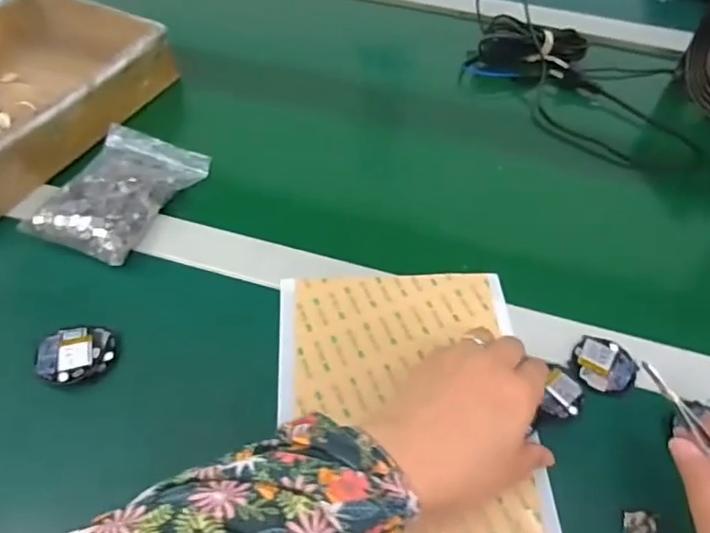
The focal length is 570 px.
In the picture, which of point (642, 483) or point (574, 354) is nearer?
point (642, 483)

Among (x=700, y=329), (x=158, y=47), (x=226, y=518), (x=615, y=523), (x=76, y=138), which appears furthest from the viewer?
(x=700, y=329)

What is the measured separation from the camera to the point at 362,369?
1.333 feet

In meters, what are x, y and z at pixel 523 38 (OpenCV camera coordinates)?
(0.182, -0.246, 0.618)

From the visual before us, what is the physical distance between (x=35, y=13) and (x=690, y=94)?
0.712 meters

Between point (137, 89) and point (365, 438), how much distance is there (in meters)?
0.439

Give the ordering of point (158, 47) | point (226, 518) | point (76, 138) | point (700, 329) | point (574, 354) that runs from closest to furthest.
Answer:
point (226, 518) → point (574, 354) → point (76, 138) → point (158, 47) → point (700, 329)

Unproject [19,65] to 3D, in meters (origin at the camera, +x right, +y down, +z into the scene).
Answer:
(-0.351, -0.211, 0.599)

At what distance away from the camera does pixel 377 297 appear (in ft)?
1.445

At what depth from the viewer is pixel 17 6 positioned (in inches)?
24.19

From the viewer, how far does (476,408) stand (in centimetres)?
31.5

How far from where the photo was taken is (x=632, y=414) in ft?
1.263

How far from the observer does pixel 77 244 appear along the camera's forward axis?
17.38 inches

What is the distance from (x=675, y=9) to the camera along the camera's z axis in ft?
2.428

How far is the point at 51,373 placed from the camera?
386mm

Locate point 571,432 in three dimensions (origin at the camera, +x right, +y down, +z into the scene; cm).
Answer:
(14.4, 11.0, 38.0)

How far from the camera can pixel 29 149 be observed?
1.566ft

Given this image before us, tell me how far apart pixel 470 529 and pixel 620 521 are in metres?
0.093

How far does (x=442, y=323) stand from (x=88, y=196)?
0.295 m

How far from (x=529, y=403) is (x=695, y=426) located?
3.32 inches

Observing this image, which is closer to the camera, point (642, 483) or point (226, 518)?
point (226, 518)

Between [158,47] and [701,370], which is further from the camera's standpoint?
[158,47]

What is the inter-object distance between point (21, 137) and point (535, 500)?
46.7 cm
